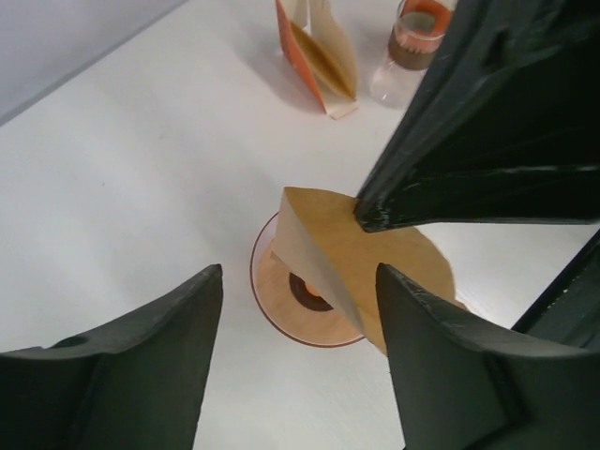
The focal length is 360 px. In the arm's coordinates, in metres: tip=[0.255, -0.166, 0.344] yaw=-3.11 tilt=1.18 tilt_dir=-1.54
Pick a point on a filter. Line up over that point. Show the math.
Filter: at (342, 247)
Going straight down, the gripper lands at: (300, 266)
Error right in the image ~ 0.016 m
Error up in the image ~ 0.003 m
Image right, in the arm's axes = (cos(yaw), sin(yaw)) = (cos(-3.11), sin(-3.11)) = (-1.000, -0.032)
Image up, in the arm's axes = (-sin(yaw), cos(yaw)) = (0.032, -1.000)
Move = error right * image right + error up * image up = 0.016 * (-1.000, -0.032) + 0.003 * (0.032, -1.000) = (-0.016, -0.004) m
New position = tip + move = (0.255, -0.166) + (-0.016, -0.004) = (0.239, -0.170) m
Length of the move = sqrt((-0.016)**2 + (-0.004)**2) = 0.016 m
Lined up before moving (within 0.02 m)? 0.016 < 0.02, so yes
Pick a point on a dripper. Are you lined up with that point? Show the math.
Dripper: at (273, 304)
Going straight down, the gripper lands at: (300, 266)
Error right in the image ~ -0.030 m
Error up in the image ~ 0.000 m
Image right, in the arm's axes = (cos(yaw), sin(yaw)) = (cos(-3.11), sin(-3.11)) = (-1.000, -0.032)
Image up, in the arm's axes = (-sin(yaw), cos(yaw)) = (0.032, -1.000)
Move = error right * image right + error up * image up = -0.030 * (-1.000, -0.032) + 0.000 * (0.032, -1.000) = (0.030, 0.001) m
New position = tip + move = (0.255, -0.166) + (0.030, 0.001) = (0.285, -0.165) m
Length of the move = sqrt(0.030**2 + 0.001**2) = 0.030 m
Lined up (within 0.02 m)? 0.030 >= 0.02, so no
